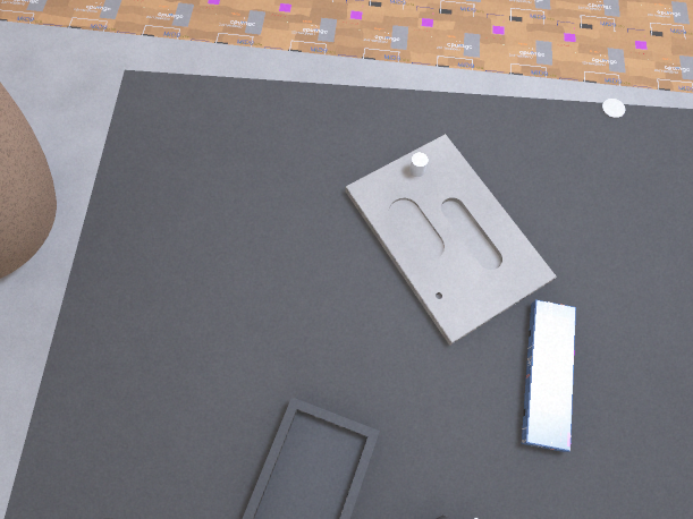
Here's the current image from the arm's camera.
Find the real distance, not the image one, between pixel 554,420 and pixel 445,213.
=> 16 cm
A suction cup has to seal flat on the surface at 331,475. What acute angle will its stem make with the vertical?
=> 0 deg
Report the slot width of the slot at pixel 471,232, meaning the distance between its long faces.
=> 2 cm
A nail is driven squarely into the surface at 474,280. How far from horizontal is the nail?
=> 90 deg
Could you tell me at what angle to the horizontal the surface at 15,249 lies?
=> 76 deg
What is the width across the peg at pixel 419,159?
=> 1 cm
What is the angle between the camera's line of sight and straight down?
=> 21 deg
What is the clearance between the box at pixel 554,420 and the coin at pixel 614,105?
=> 17 cm
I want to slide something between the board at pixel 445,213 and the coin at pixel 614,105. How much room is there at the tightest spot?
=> 13 cm
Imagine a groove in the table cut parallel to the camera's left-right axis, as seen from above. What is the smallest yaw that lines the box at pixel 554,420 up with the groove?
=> 79 deg
